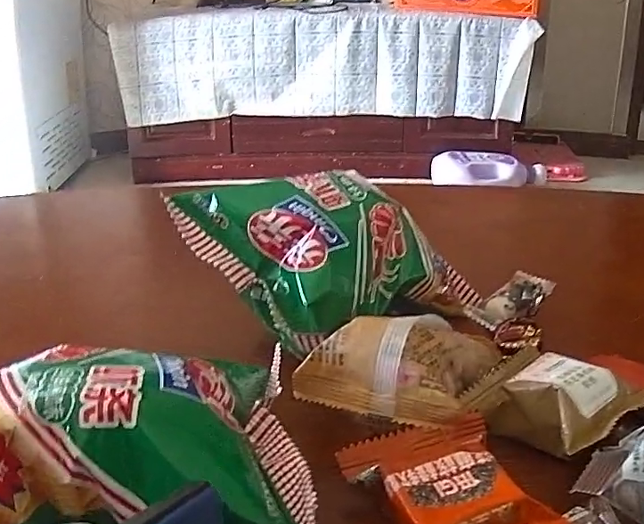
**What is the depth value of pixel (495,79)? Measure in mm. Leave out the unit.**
1849

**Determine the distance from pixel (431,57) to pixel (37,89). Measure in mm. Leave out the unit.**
1171

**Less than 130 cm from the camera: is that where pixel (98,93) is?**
No.

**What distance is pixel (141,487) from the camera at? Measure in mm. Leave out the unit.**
178

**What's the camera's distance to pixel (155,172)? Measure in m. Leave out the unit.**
2.068

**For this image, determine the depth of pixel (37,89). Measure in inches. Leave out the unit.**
72.7

